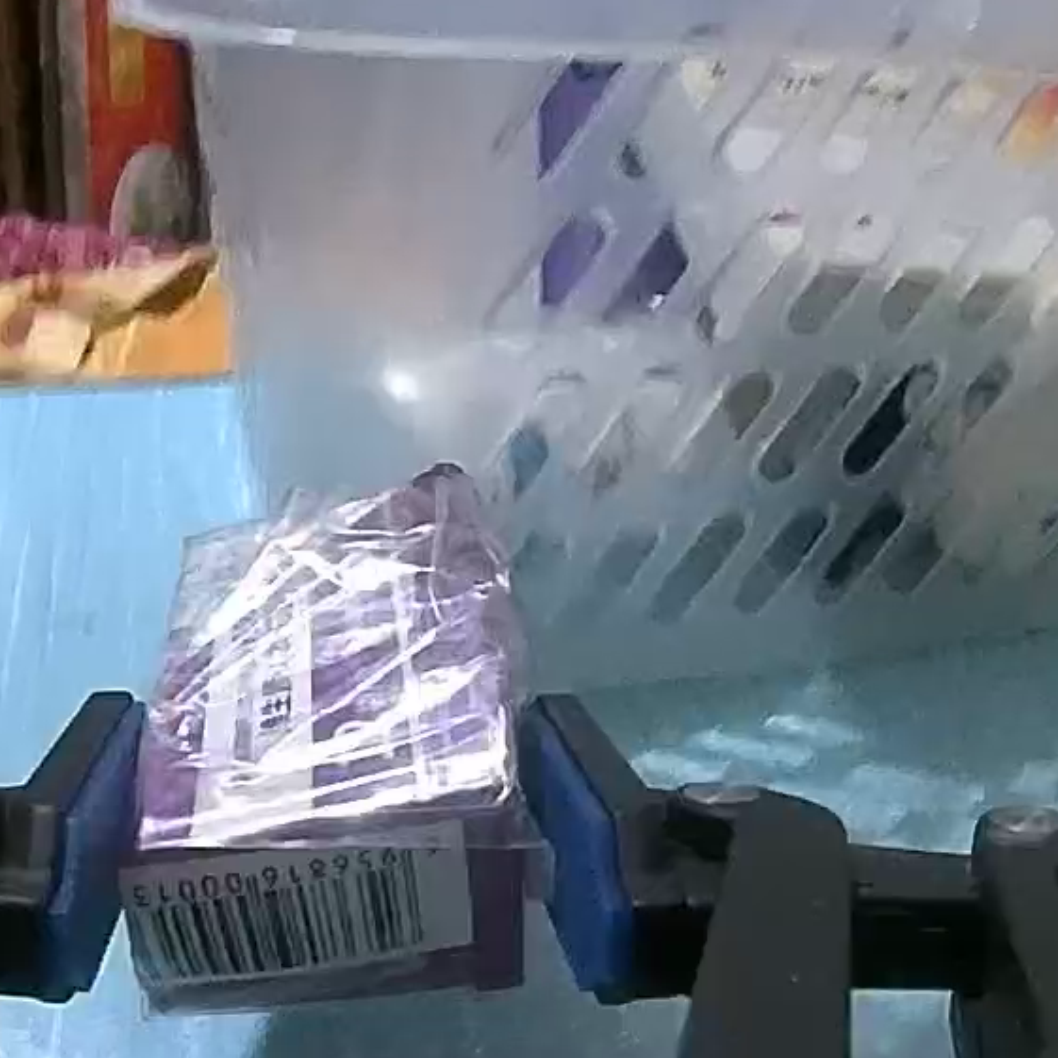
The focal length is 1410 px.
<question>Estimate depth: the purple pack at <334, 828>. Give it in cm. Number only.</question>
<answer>12.3</answer>
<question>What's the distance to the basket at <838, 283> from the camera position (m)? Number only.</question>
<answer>0.211</answer>
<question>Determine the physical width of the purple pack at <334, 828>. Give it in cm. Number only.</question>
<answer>3.7</answer>
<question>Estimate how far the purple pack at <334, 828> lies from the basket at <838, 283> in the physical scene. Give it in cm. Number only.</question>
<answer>13.2</answer>
